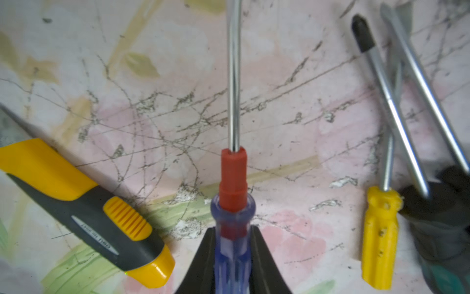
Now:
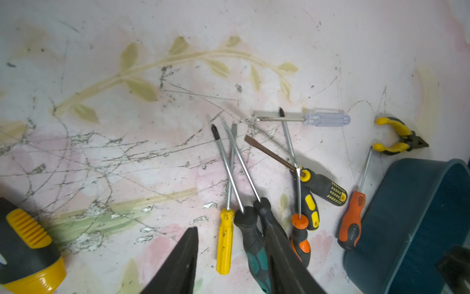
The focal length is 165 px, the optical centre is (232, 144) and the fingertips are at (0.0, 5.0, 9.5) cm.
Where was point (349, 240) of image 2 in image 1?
out of view
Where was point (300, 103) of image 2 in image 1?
out of view
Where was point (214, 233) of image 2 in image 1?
[353, 224]
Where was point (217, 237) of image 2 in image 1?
[361, 231]
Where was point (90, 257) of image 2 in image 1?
[193, 244]
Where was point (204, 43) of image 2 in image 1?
out of view
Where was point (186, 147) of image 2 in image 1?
[294, 86]
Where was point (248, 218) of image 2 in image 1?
[449, 210]
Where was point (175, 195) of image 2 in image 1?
[284, 170]
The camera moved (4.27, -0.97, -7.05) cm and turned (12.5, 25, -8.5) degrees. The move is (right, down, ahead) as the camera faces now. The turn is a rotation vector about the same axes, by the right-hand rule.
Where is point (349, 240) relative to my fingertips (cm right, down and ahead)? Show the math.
Match in image 1: out of view, so can't triangulate
Depth ≈ 24.7 cm
Right of the camera ≈ 17.6 cm
Down from the camera ≈ 13.6 cm
From the fingertips = (right, down, depth) - fingertips = (17.6, 13.6, 24.7) - (0.0, 5.0, 9.5) = (17.6, 8.6, 15.2) cm
Between the fingers? no
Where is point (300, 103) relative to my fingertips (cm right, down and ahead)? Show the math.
Match in image 1: out of view, so can't triangulate
Depth ≈ 21.5 cm
Right of the camera ≈ 8.9 cm
Down from the camera ≈ -5.0 cm
From the fingertips = (right, down, depth) - fingertips = (8.9, -5.0, 21.5) - (0.0, 5.0, 9.5) = (8.9, -10.0, 12.0) cm
Between the fingers? no
